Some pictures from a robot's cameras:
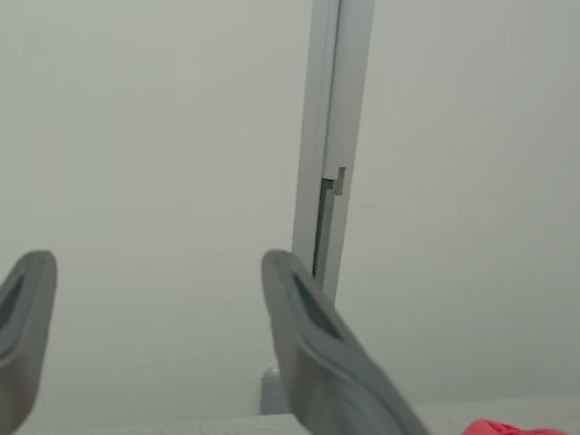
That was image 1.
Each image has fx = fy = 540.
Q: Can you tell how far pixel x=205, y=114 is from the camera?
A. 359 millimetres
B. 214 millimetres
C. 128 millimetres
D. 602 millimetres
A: D
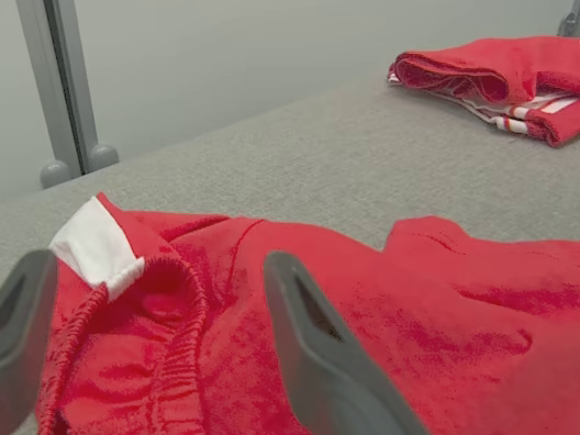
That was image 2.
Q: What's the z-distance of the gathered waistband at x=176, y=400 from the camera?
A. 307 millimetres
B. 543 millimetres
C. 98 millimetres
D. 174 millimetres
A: D
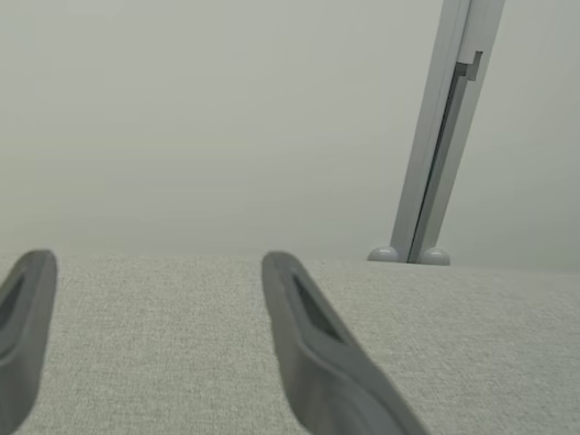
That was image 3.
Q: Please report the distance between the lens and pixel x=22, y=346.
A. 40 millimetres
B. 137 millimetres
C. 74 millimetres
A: C
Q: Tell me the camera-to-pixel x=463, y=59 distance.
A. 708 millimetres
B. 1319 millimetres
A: A
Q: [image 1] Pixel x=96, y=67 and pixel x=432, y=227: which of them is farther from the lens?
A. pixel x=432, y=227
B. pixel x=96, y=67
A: A
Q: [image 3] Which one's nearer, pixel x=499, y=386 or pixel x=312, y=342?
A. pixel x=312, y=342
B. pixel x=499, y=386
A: A
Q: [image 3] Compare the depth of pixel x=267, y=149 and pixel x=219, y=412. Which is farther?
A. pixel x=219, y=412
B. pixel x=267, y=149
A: B
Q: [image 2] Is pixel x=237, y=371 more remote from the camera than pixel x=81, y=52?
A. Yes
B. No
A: B
